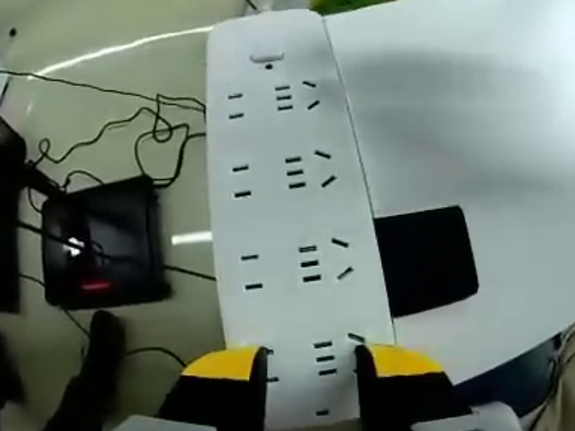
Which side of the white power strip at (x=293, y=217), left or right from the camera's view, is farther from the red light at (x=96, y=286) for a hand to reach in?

Right.

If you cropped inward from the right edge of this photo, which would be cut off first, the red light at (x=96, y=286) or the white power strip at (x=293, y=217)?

The white power strip.

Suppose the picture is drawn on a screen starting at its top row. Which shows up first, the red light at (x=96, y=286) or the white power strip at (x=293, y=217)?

The white power strip.

